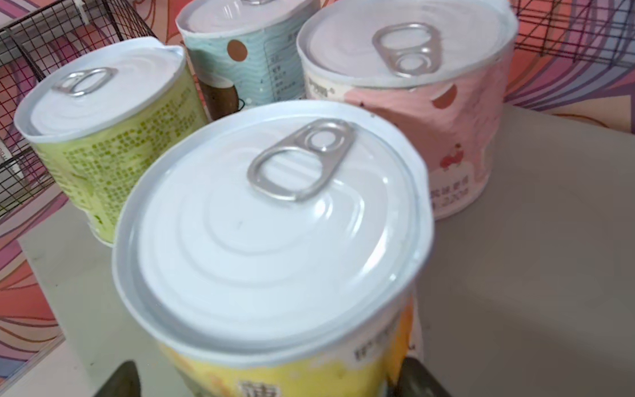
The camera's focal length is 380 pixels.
Please identify which of point [584, 270] and point [225, 334] is nearest the camera. Return JSON.
=> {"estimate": "point [225, 334]"}
What is the distance between the camera and point [463, 43], in millimetres? Roughly is fine. Return JSON.
=> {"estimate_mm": 131}
Which is more close to camera, point [230, 31] or point [295, 197]? Return JSON.
=> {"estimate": "point [295, 197]"}
Depth reading at point [432, 364], in millimetres? Roughly is fine. Return JSON.
=> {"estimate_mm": 126}
Point [76, 107] — depth, in millimetres? Roughly is fine. Return JSON.
=> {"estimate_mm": 142}
